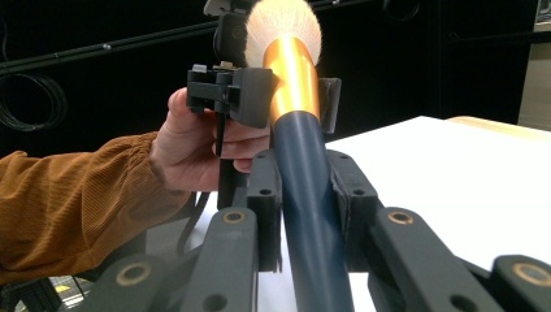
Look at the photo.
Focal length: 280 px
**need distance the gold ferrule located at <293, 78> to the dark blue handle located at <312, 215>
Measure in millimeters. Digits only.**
57

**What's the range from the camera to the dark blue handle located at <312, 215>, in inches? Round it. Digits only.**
3

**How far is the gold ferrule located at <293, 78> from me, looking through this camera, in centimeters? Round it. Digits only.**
11

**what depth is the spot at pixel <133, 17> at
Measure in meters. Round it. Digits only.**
1.19

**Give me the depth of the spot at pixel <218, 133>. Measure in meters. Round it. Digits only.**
0.17

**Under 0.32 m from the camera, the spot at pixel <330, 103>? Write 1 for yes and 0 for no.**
1

